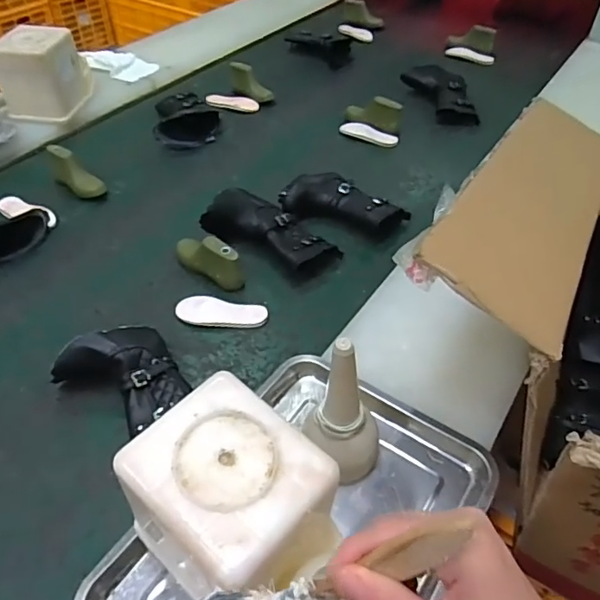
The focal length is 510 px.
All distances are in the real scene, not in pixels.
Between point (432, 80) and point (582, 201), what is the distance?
805mm

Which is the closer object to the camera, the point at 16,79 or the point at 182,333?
the point at 182,333

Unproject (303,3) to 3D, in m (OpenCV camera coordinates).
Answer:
(0.011, -1.063, 1.848)

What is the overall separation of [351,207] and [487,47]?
98.2cm

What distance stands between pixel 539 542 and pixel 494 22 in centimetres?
172.1

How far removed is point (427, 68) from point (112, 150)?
861mm

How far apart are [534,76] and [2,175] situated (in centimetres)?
137.3

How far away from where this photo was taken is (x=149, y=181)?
1.09m

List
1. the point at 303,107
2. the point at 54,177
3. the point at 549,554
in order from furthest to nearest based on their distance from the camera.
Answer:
the point at 303,107
the point at 54,177
the point at 549,554

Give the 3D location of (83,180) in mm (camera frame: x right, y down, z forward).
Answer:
(-438, -242, 1041)

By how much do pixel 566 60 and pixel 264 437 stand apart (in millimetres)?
1607

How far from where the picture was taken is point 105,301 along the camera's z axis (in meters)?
0.85

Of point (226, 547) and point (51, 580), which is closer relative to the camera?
point (226, 547)

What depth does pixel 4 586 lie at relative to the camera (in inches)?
22.43

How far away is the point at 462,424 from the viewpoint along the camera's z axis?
64.3cm

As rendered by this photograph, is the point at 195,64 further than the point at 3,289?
Yes

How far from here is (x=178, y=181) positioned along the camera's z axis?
108.9 cm

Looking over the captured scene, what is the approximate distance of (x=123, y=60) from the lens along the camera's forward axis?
55.01 inches

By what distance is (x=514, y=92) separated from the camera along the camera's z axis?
1.35m

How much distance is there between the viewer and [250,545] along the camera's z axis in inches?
15.12

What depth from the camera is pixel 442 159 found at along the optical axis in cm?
113.8

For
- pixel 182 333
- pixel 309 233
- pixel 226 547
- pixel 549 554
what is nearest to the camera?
pixel 226 547

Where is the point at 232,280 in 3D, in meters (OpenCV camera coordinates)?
(-0.113, -0.032, 0.854)
